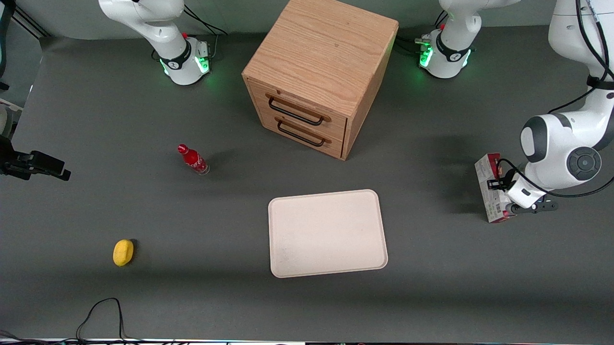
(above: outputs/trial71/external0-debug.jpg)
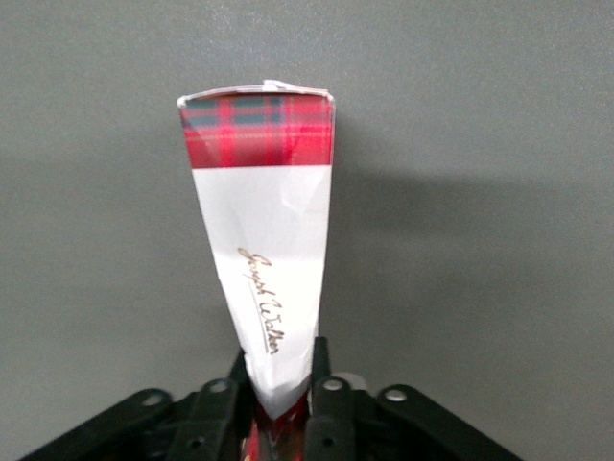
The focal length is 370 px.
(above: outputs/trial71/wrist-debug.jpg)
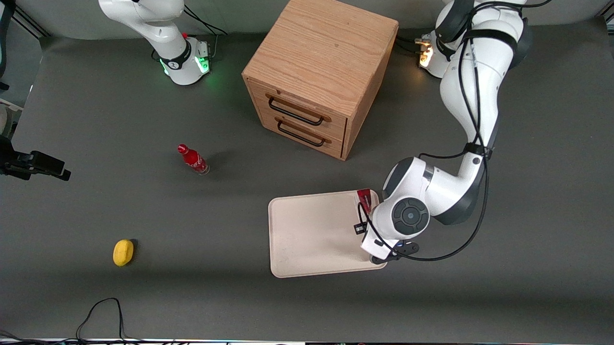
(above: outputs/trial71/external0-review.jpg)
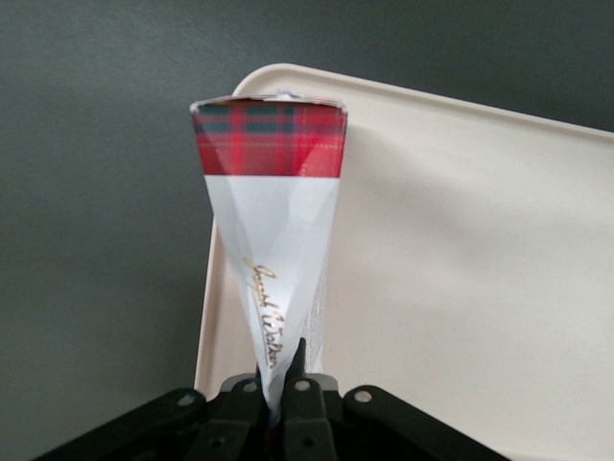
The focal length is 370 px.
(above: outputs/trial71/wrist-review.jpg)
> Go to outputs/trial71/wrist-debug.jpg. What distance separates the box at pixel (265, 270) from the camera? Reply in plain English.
It's 11.2 centimetres away.
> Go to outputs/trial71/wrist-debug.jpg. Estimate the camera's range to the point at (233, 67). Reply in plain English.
Its depth is about 18.5 centimetres.
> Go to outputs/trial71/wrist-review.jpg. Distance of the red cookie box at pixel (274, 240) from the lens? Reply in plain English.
11.1 centimetres or so.
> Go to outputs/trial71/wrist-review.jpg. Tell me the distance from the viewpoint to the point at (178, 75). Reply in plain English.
22.5 centimetres, roughly.
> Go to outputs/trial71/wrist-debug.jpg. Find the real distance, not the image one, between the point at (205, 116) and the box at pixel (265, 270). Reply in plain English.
It comes to 4.6 centimetres.
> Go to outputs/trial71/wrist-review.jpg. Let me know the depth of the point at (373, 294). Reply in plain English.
Its depth is about 26.9 centimetres.
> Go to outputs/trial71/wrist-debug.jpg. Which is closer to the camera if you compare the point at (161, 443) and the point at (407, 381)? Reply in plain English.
The point at (161, 443) is in front.
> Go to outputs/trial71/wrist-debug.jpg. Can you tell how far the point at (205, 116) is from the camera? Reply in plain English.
Looks like 10.0 centimetres.
